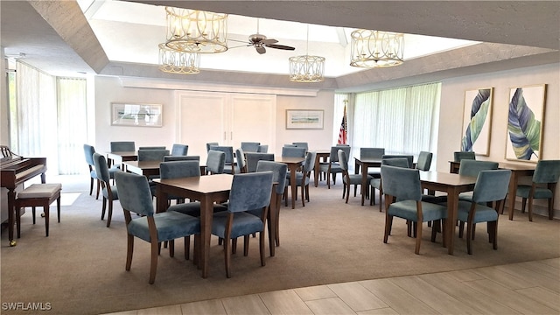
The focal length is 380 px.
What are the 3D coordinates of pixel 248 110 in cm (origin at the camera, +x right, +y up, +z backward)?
(-84, 126, -1019)

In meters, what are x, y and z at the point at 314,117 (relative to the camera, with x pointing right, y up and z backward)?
(1.00, 1.16, -10.96)

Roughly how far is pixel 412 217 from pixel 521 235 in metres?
1.95

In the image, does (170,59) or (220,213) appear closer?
(220,213)

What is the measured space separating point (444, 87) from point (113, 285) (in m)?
7.56

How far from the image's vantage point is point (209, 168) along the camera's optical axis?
5.93 metres

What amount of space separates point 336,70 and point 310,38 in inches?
43.7

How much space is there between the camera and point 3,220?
183 inches

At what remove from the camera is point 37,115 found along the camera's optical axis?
25.0 feet

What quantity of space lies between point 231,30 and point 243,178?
6833 mm

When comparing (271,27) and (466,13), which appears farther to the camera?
(271,27)

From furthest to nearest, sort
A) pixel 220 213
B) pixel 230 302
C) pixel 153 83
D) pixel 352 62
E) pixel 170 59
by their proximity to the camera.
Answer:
pixel 153 83, pixel 170 59, pixel 352 62, pixel 220 213, pixel 230 302

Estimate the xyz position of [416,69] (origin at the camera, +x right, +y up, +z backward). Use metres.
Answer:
(2.70, 1.73, -7.42)

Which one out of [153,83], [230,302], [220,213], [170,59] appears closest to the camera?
[230,302]

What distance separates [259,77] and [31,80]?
486cm

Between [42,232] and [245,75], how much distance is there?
19.5 feet

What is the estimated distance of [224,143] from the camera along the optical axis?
33.0 feet

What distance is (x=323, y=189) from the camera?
8.05 meters

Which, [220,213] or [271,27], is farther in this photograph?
[271,27]

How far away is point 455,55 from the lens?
6.48 m

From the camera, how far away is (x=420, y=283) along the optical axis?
132 inches

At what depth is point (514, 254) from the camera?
4195mm

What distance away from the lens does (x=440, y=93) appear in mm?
8602
